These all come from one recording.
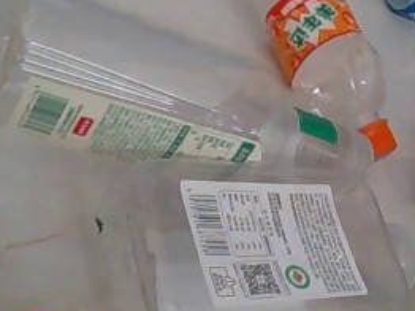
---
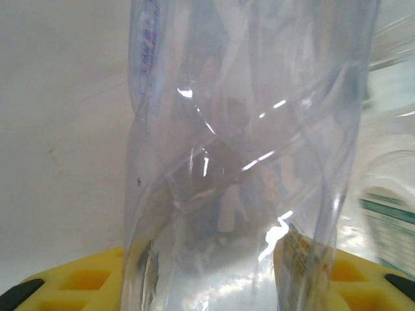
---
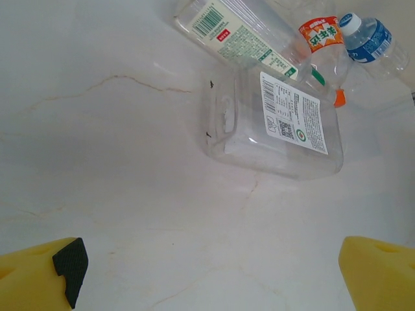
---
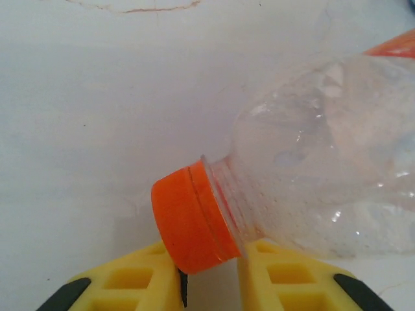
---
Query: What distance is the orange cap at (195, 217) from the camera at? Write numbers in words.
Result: Six centimetres
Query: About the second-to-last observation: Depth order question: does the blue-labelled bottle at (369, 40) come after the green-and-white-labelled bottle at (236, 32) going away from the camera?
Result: Yes
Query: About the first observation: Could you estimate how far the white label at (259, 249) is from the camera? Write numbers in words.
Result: Twenty-seven centimetres
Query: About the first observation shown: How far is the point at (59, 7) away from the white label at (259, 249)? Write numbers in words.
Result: Thirteen centimetres
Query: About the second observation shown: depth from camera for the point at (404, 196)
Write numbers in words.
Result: Twelve centimetres
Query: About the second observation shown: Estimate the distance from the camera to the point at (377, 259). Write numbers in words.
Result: Twelve centimetres
